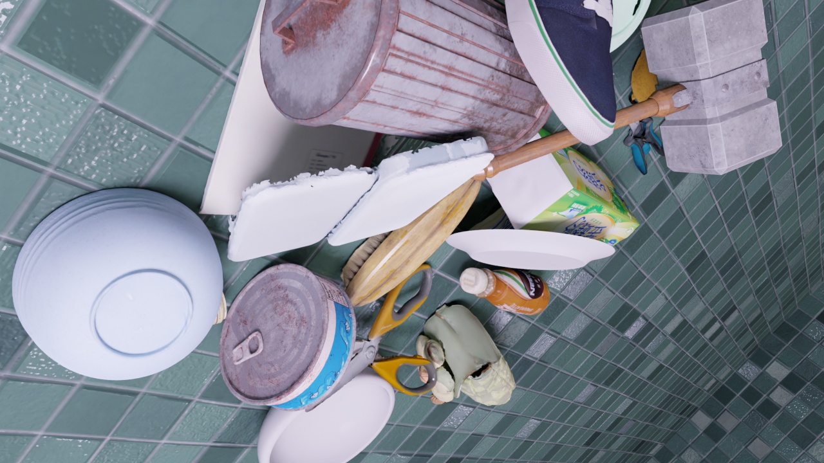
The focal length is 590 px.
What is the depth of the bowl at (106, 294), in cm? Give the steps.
Edge pixels: (11, 283), (222, 283)
Physical size across the line of sight ~ 15.7 cm
Apparent size = 222 - 11 = 211 px
Depth = focal length * physical size / apparent size = 590 * 15.7 / 211 = 43.9 cm
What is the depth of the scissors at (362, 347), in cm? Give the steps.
Edge pixels: (420, 266), (320, 404)
Physical size across the line of sight ~ 19.4 cm
Apparent size = sqrt((420 - 320)**2 + (404 - 266)**2) = 170 px
Depth = focal length * physical size / apparent size = 590 * 19.4 / 170 = 67.3 cm
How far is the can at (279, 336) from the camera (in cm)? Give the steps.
Edge pixels: (286, 263), (286, 409)
Physical size across the line of sight ~ 13.6 cm
Apparent size = 409 - 263 = 146 px
Depth = focal length * physical size / apparent size = 590 * 13.6 / 146 = 55.0 cm
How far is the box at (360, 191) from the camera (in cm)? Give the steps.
Edge pixels: (229, 220), (488, 165)
Physical size across the line of sight ~ 21.6 cm
Apparent size = sqrt((488 - 229)**2 + (220 - 165)**2) = 265 px
Depth = focal length * physical size / apparent size = 590 * 21.6 / 265 = 48.1 cm
